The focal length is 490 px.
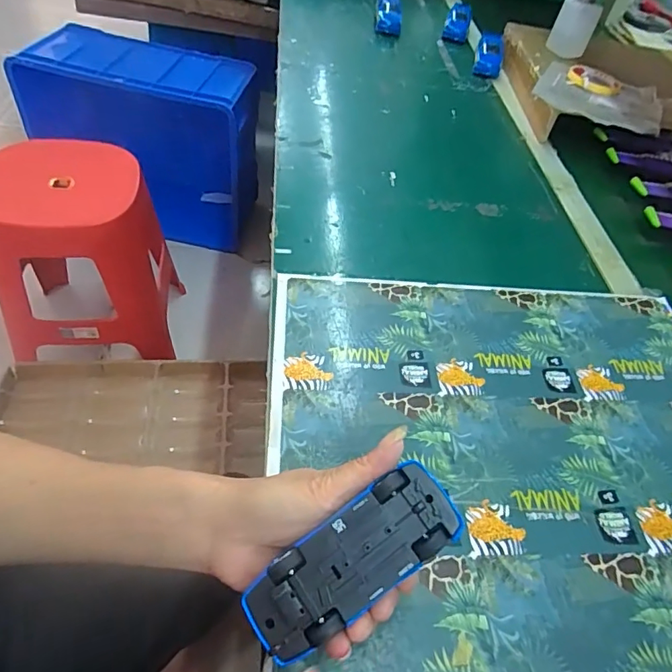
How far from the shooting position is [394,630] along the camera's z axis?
32.3 centimetres

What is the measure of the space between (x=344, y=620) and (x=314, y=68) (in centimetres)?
85.1

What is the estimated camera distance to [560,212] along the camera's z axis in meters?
0.651

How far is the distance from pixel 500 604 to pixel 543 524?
0.074 m

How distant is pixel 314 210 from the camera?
1.990 feet

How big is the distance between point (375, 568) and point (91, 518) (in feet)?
0.588

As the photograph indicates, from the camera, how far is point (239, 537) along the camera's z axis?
29.5 cm

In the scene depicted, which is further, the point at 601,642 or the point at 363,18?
the point at 363,18

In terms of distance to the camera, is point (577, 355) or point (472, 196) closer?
point (577, 355)

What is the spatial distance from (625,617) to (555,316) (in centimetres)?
29.3

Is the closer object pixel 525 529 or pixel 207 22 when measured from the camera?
pixel 525 529

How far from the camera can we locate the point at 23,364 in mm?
1030

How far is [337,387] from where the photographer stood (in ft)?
1.448

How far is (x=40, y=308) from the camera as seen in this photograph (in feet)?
4.075

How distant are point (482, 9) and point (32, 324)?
53.66 inches

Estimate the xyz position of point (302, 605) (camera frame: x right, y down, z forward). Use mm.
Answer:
(-19, 149, 270)

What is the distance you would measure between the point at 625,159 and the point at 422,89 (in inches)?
13.91

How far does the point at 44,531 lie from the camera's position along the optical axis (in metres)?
0.310

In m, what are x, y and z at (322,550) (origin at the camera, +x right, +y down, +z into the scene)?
(-0.008, 0.122, 0.279)

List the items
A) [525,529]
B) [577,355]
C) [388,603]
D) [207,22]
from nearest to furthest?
[388,603] < [525,529] < [577,355] < [207,22]

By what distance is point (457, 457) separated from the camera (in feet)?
1.345

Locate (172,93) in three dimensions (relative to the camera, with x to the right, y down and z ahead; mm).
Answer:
(-440, -653, 1328)

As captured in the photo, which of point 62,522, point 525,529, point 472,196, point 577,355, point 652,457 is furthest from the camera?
point 472,196
